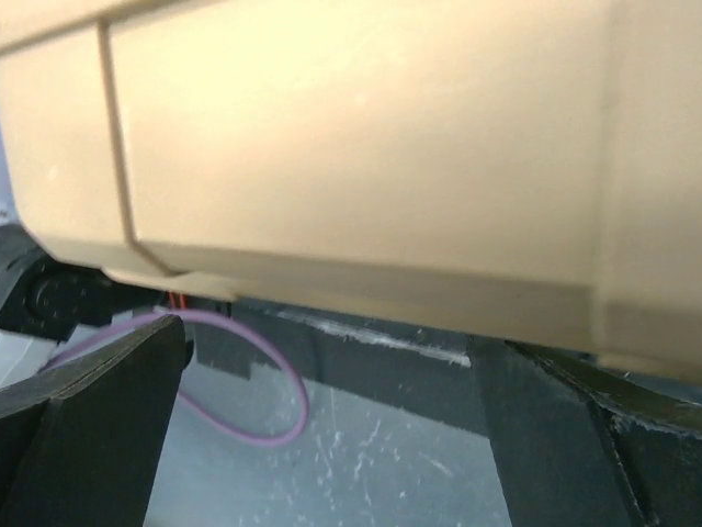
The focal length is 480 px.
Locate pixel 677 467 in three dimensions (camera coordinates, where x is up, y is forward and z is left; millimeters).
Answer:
(-26, 63, -42)

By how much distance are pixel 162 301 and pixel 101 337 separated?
0.065 metres

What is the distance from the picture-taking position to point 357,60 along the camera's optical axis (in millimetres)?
77

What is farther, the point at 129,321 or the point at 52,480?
the point at 129,321

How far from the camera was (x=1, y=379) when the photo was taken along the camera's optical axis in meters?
0.314

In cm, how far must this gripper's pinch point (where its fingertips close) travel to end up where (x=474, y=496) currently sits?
22.7

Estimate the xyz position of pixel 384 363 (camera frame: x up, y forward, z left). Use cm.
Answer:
(-6.9, 32.9, -2.3)

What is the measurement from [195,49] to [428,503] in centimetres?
33.3

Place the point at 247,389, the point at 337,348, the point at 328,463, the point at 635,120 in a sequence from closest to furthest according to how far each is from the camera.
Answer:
the point at 635,120 < the point at 337,348 < the point at 328,463 < the point at 247,389

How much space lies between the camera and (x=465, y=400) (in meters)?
0.302

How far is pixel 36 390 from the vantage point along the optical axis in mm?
85

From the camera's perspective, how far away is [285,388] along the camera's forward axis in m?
0.384

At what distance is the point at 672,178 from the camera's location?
63 millimetres

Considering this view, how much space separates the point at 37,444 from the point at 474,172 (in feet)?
0.265

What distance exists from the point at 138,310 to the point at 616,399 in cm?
39.8

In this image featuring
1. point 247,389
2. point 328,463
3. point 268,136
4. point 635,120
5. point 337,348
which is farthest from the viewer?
point 247,389

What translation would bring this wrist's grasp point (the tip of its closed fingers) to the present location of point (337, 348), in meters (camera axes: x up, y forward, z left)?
(-0.034, 0.199, 0.001)

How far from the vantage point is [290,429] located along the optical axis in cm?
39.3

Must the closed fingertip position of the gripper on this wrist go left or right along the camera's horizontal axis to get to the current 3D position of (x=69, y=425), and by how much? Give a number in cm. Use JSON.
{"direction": "left", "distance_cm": 4.1}

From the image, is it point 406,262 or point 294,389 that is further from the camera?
point 294,389

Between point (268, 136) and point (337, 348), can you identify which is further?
point (337, 348)

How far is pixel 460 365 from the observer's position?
29.9 cm

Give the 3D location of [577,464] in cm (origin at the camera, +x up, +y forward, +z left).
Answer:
(-3.6, 8.7, -4.1)

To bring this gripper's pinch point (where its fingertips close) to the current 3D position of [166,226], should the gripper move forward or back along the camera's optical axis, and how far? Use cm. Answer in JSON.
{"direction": "back", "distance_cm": 4.2}

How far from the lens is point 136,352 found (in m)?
0.110

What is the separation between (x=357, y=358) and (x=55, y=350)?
23.7 centimetres
